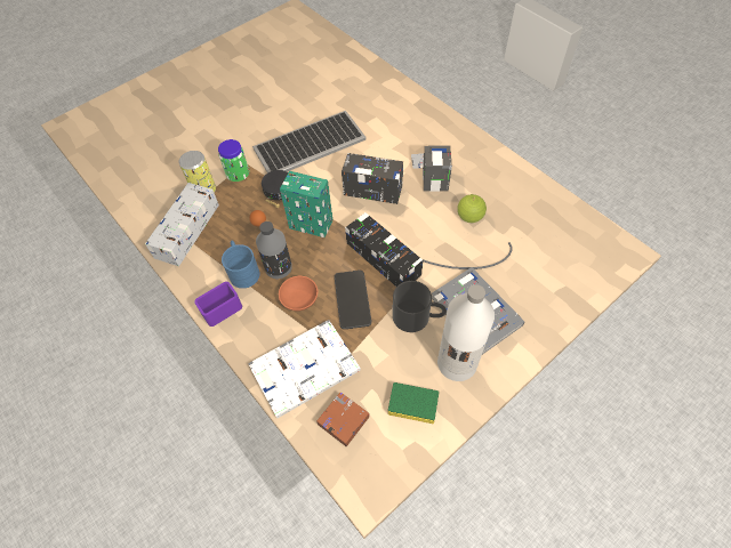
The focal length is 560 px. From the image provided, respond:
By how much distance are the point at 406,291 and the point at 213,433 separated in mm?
998

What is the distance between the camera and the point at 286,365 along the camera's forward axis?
4.044 feet

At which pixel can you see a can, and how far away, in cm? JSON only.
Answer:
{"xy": [273, 184], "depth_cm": 148.9}

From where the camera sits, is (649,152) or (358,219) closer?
(358,219)

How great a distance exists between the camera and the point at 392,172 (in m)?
1.418

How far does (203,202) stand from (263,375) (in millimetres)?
489

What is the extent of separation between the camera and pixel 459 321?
1.017m

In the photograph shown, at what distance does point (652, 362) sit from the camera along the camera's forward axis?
6.502 ft

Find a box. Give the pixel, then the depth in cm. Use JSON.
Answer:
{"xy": [307, 203], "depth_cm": 133.2}

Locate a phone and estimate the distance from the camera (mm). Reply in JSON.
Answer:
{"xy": [352, 299], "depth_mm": 1324}

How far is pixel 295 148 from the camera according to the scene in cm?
158.7

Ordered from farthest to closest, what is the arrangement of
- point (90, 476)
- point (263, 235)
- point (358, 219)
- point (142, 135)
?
point (90, 476) → point (142, 135) → point (358, 219) → point (263, 235)

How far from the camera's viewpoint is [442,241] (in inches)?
55.77

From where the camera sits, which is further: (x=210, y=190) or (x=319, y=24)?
(x=319, y=24)

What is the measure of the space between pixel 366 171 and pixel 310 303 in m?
0.370

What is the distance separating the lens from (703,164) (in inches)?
97.18

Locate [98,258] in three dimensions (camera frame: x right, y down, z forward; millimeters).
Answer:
(-1099, -64, 2296)

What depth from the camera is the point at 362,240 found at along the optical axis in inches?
52.76

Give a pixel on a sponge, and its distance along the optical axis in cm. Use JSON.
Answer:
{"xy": [414, 403], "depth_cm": 116.1}

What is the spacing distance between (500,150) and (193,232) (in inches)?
34.33

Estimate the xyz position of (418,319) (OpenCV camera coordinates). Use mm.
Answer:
(117, 100, 1230)
